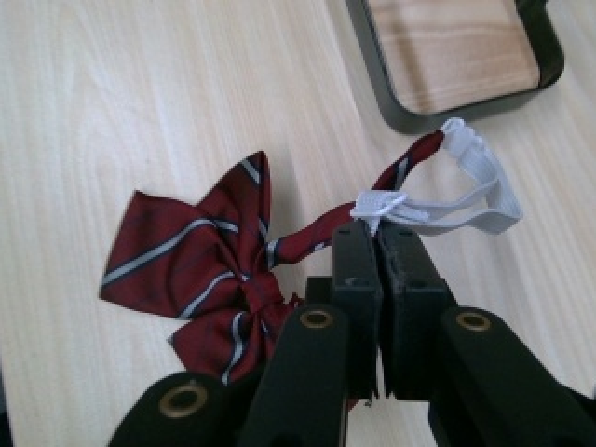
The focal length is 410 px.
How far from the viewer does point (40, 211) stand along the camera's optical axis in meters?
0.228

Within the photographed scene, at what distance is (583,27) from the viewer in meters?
0.236

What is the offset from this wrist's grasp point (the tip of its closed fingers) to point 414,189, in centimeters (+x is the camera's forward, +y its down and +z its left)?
(11.5, -2.8, -4.9)

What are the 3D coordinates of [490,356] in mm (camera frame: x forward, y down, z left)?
(60, 21, -30)

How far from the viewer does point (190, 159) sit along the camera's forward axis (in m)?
0.230

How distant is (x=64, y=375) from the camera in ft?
0.712

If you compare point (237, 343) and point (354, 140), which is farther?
point (354, 140)

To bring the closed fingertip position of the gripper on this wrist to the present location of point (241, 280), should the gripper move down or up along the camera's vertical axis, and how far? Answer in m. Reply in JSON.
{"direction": "down", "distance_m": 0.020}

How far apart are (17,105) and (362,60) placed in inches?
7.70

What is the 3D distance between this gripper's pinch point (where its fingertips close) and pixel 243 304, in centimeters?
11.6

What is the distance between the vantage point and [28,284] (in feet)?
0.733

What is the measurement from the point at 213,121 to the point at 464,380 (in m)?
0.205

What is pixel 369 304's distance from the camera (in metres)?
0.075

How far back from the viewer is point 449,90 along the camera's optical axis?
0.731 feet

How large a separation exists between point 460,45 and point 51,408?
0.295 metres

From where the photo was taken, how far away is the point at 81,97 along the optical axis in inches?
9.31

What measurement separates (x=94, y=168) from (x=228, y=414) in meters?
0.209

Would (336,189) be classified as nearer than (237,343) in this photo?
No

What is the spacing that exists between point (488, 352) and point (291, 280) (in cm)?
16.3

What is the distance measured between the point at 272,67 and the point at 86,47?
0.107 metres

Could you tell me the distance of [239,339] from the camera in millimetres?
206

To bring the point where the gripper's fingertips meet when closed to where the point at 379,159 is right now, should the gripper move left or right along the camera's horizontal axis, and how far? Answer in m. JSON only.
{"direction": "right", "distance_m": 0.028}

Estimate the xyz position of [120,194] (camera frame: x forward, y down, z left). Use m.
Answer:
(0.229, -0.016, 0.097)

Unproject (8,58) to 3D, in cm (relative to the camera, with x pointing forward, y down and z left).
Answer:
(24.0, -9.3, 16.2)
